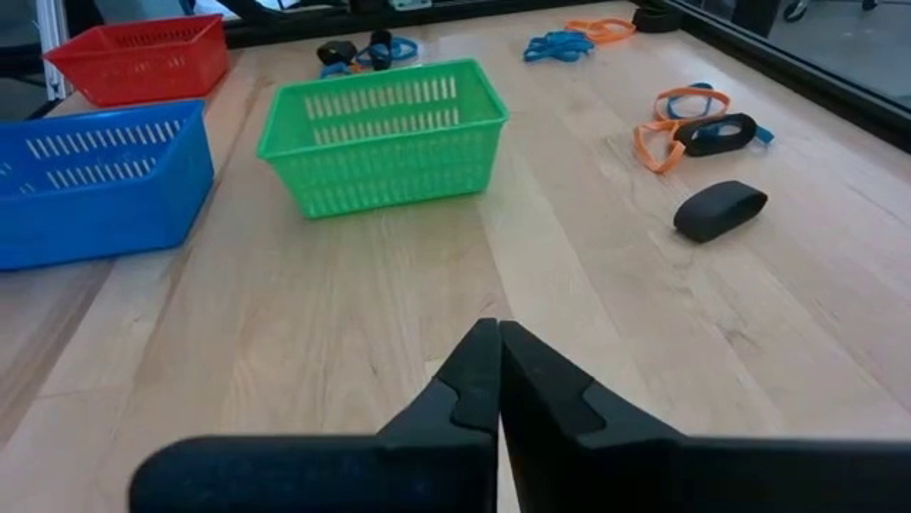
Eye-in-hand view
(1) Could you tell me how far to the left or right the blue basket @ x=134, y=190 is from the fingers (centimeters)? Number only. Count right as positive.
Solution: -19.3
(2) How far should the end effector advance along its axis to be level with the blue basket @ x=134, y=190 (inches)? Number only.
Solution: 6.2
